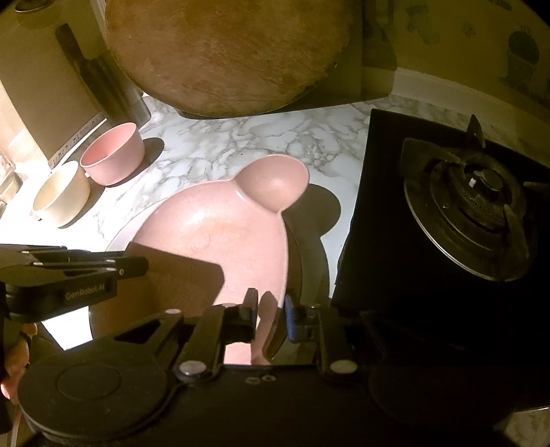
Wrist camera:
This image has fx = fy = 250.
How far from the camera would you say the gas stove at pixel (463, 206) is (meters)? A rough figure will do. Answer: 0.21 m.
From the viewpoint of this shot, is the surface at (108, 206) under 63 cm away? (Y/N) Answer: Y.
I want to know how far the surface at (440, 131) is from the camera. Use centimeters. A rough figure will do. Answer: 32 cm.
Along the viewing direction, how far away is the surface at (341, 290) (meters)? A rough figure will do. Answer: 0.21 m.
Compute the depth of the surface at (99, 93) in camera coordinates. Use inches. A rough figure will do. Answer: 14 in.
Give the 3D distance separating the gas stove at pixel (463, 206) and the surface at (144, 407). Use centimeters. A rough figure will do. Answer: 29 cm.
